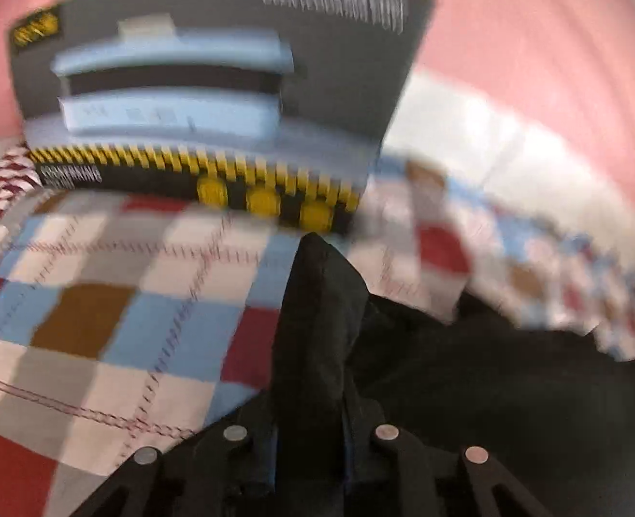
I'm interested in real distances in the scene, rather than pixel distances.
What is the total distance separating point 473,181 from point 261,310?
0.418 meters

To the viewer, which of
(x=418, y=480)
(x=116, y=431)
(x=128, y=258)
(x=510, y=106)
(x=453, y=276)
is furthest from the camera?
(x=510, y=106)

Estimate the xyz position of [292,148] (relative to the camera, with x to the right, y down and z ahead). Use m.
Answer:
(-0.019, -0.088, 0.225)

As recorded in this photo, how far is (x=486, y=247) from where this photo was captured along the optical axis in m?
0.353

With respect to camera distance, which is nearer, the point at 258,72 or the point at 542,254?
the point at 258,72

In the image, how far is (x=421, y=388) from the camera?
0.179 m

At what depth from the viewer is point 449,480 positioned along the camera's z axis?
0.187 feet

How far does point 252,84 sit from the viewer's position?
7.28 inches

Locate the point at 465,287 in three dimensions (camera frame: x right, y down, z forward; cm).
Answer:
(15.7, 2.6, 28.5)

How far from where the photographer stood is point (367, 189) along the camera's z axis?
35.8 cm

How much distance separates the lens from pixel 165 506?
4.7 cm

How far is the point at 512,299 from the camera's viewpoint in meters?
0.303

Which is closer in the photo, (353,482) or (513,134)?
(353,482)

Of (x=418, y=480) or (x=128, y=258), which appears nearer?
(x=418, y=480)

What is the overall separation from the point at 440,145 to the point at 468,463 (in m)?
0.449

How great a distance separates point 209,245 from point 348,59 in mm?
184

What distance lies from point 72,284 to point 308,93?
0.778ft

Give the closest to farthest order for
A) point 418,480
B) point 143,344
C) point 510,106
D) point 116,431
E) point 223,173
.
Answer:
point 418,480 → point 116,431 → point 143,344 → point 223,173 → point 510,106

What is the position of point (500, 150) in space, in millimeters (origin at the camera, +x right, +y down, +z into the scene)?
(300, -188, 398)

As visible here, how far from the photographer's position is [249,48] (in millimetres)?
162

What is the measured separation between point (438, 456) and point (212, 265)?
212mm

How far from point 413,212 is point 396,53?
213 mm

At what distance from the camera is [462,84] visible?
1.123 ft
